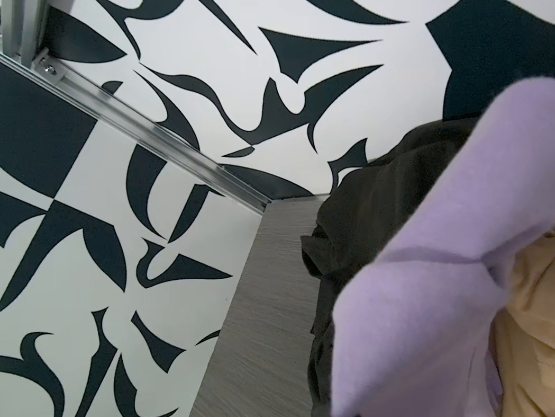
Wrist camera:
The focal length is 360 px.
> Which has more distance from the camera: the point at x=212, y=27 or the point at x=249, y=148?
The point at x=249, y=148.
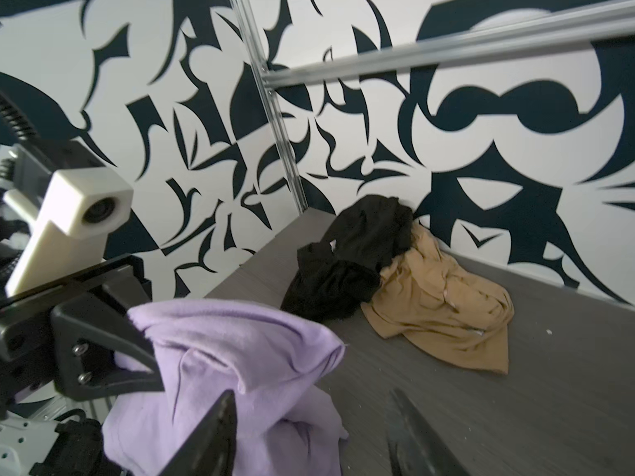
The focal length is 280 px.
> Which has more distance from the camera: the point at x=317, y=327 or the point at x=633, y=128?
The point at x=633, y=128.
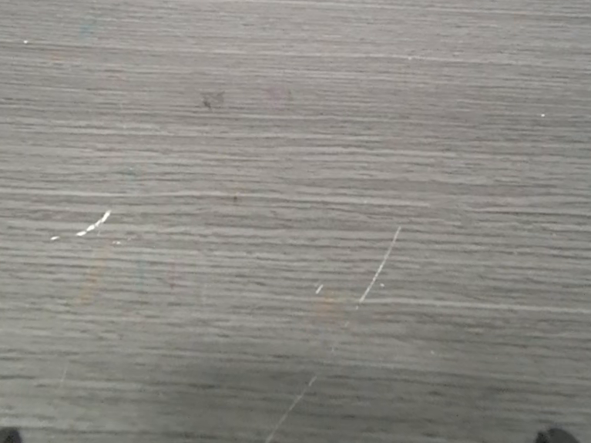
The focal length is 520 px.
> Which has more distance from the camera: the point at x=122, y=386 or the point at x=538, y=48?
The point at x=538, y=48.
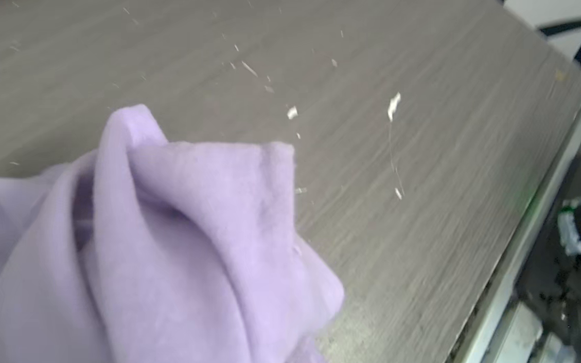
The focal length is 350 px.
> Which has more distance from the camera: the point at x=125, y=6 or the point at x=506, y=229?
The point at x=506, y=229.
